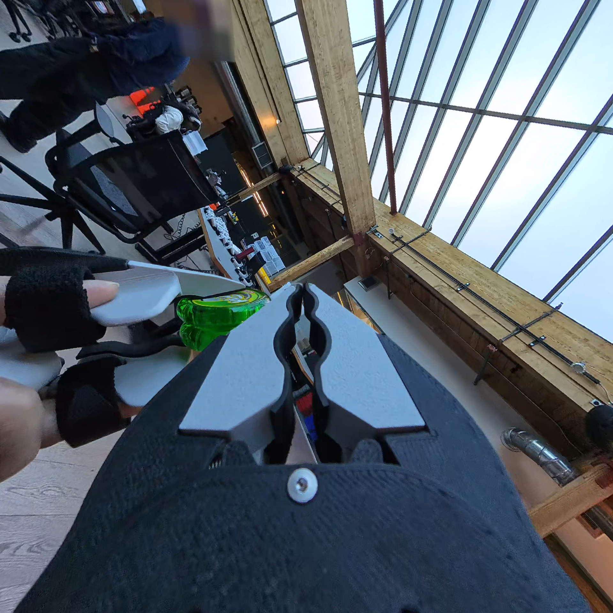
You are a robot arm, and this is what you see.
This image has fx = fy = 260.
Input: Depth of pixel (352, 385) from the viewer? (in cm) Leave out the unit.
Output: 7.5
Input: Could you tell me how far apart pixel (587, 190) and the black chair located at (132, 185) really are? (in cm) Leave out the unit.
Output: 479.5
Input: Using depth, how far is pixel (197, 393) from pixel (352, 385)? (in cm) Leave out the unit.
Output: 4.5
